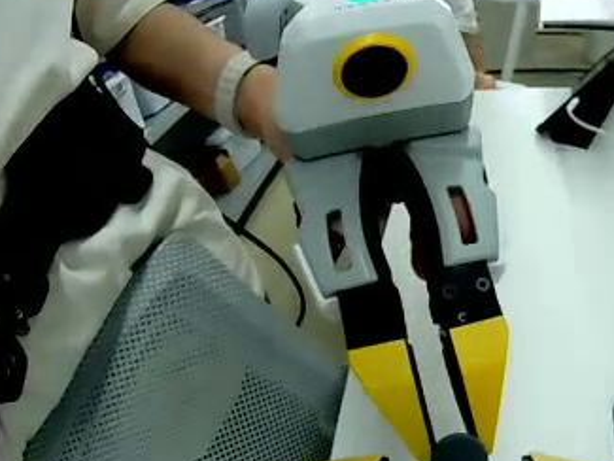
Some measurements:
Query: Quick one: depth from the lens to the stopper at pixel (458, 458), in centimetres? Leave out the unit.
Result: 10.6
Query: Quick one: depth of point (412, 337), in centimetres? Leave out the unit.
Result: 28.3
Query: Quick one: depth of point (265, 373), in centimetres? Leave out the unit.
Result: 26.7
